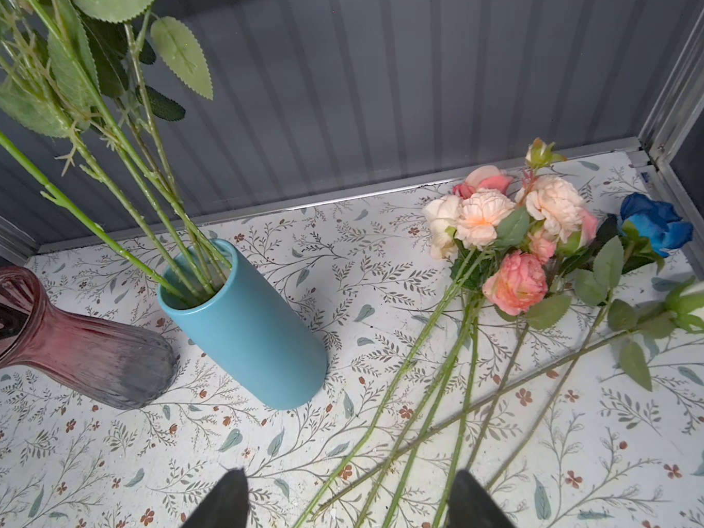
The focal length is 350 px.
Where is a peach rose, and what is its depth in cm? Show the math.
Position in the image: (515, 287)
Edges: (499, 308), (538, 260)
Size in the image = √((538 − 499)² + (308 − 260)²) = 62 px
Physical size ≈ 7.0 cm
Depth = focal length × physical size ÷ size in the image = 350 × 7.0 ÷ 62 = 39.5 cm
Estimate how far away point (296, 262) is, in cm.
54.6
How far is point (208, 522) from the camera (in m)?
0.070
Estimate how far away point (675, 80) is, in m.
0.433
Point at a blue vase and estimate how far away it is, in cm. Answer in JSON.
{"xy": [247, 328], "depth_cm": 29.3}
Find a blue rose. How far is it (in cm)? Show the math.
Position in the image: (653, 216)
Edges: (645, 237), (668, 203)
Size in the image = √((668 − 645)² + (237 − 203)²) = 41 px
Physical size ≈ 4.6 cm
Depth = focal length × physical size ÷ size in the image = 350 × 4.6 ÷ 41 = 39.3 cm
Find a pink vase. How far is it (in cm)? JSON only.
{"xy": [113, 360], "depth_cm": 40.6}
